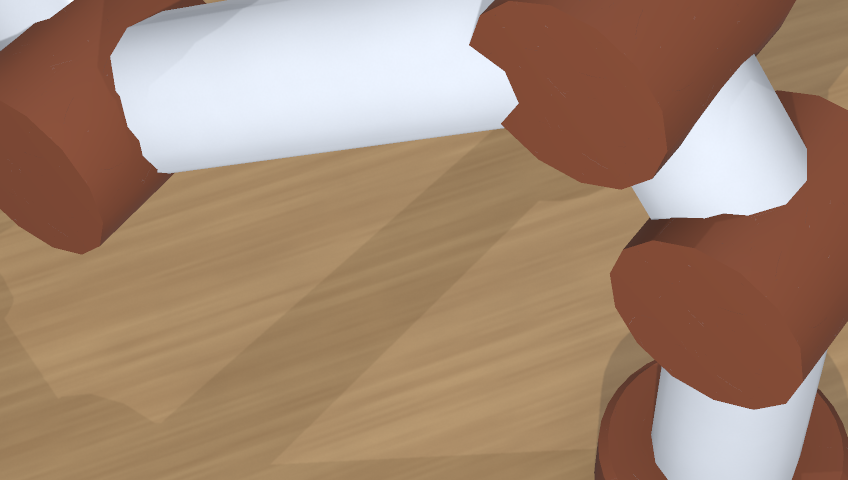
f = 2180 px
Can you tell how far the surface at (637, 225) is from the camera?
41.8 inches.

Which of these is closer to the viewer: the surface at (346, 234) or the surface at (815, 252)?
The nearer one is the surface at (815, 252).

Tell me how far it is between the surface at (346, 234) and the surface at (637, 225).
Approximately 5.6 inches.

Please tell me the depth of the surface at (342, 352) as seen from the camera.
Estimated at 40.0 inches.

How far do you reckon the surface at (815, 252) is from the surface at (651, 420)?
approx 7.1 inches

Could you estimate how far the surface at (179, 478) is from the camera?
Depth: 38.3 inches.

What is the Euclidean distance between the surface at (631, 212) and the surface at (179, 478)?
It comes to 10.2 inches.

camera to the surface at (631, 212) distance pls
Looks like 42.0 inches.

